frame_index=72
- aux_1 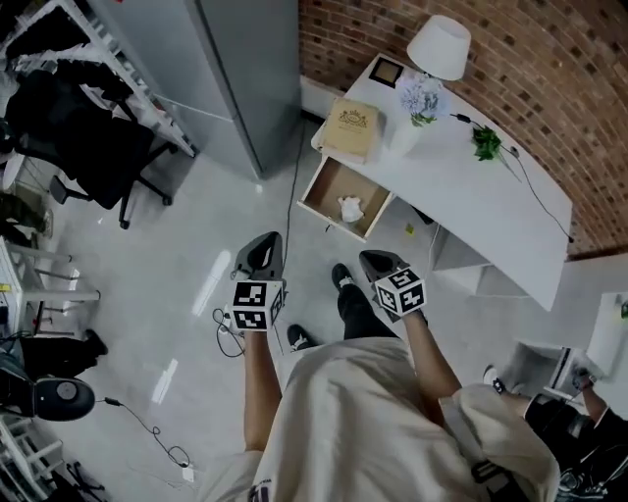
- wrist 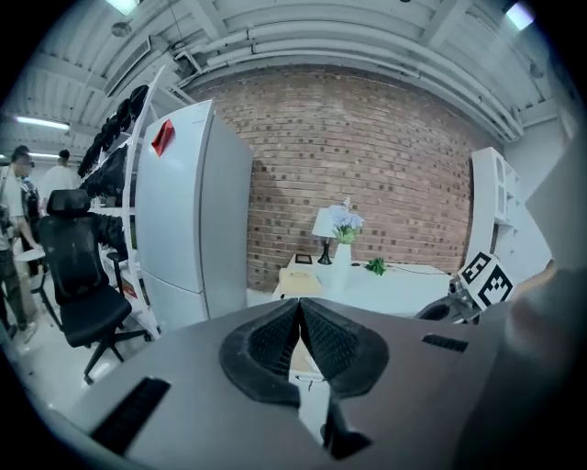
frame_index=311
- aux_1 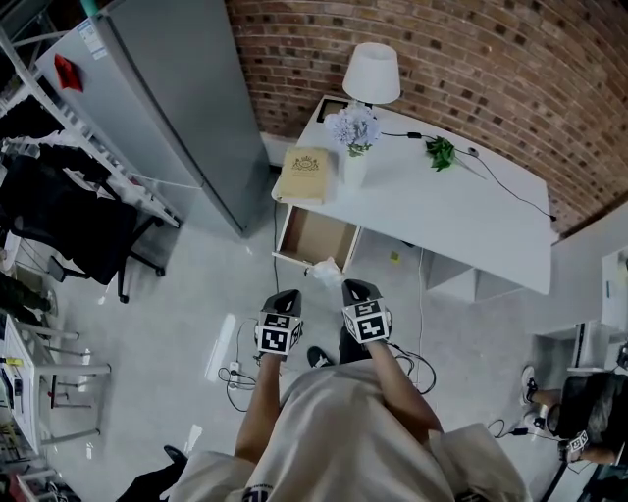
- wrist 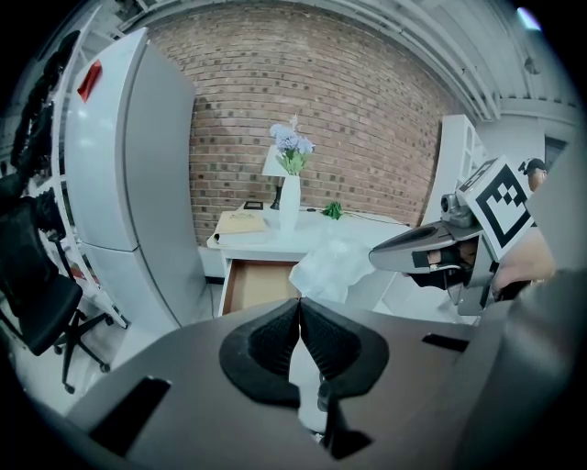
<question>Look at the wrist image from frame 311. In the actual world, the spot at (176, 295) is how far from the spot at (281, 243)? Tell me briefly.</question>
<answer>0.756m or so.</answer>
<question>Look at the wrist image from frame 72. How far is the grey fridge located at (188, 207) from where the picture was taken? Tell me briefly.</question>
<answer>Roughly 0.470m from the viewpoint.</answer>
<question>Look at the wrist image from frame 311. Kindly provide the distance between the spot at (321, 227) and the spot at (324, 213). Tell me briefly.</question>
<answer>I'd say 0.236m.</answer>
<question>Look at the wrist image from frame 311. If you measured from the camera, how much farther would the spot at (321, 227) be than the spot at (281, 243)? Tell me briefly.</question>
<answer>0.200m behind.</answer>
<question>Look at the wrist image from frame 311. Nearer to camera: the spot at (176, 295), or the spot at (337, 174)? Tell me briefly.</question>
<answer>Looks like the spot at (176, 295).</answer>
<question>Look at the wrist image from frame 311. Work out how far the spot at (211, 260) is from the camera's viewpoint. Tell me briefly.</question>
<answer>It's roughly 1.044m from the lens.</answer>
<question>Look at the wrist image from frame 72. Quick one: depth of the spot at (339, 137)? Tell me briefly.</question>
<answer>About 0.923m.</answer>
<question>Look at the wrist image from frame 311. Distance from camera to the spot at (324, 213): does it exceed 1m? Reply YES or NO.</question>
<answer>NO</answer>
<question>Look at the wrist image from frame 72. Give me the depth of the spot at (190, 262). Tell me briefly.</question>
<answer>It's roughly 0.503m from the lens.</answer>
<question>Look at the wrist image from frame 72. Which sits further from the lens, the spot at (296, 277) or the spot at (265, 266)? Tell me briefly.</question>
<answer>The spot at (265, 266) is further.</answer>
